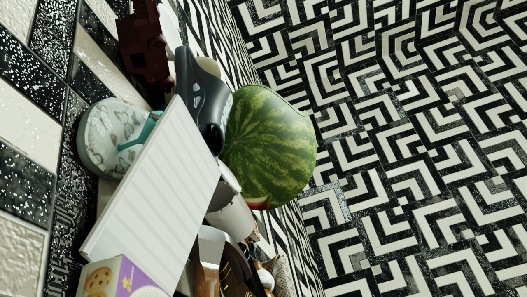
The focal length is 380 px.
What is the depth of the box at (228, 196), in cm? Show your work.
Edges: (219, 159), (254, 241)
True span ≈ 15.5 cm
Span in pixels = √((254 − 219)² + (241 − 159)²) = 89 px
Distance from the camera = focal length × true span / span in pixels = 380 × 15.5 / 89 = 66.2 cm
